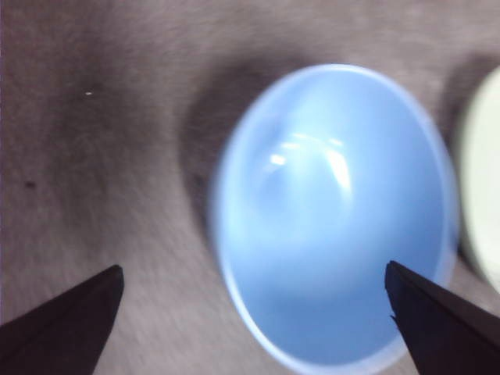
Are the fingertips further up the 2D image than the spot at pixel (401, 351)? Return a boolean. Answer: True
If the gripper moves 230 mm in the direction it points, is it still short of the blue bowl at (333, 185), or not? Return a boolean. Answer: False
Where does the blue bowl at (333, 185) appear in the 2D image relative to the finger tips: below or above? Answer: Above
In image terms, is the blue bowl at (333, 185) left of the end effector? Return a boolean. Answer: False
